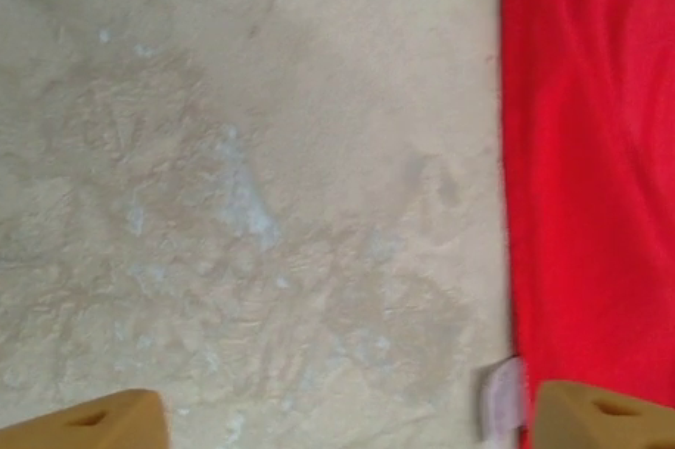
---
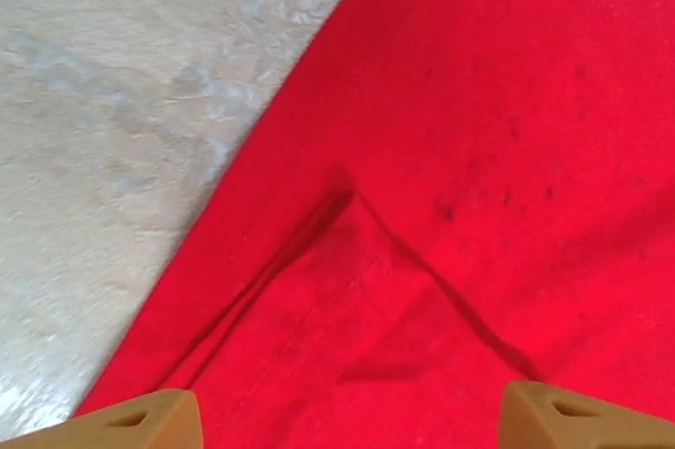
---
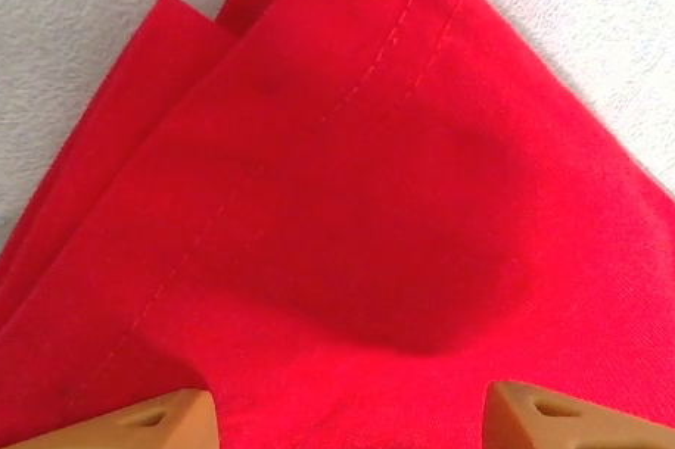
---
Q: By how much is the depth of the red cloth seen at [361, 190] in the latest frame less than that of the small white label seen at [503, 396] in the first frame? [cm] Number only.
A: 13.9
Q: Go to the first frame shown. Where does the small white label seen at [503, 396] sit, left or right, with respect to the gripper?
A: right
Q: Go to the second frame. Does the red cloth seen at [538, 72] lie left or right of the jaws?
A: right
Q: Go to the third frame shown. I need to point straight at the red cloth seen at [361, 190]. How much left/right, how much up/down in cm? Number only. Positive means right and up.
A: [0.3, 3.2]
